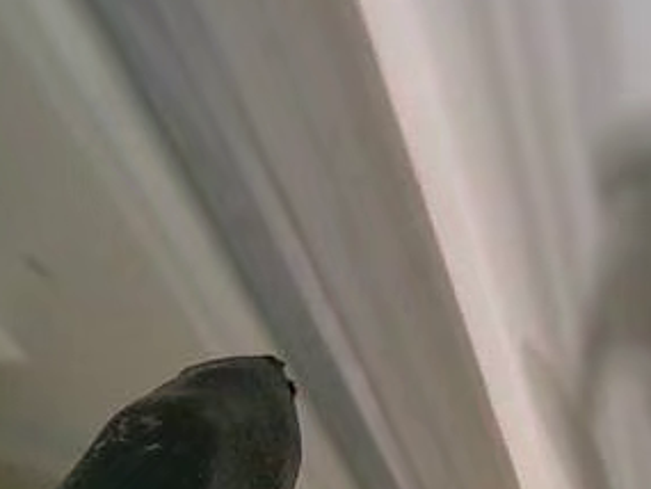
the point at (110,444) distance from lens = 0.079 meters
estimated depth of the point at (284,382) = 0.099 meters
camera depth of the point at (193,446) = 0.076 meters
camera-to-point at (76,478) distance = 0.075 meters
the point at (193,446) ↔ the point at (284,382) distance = 0.024 meters
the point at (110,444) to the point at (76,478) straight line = 0.005 meters
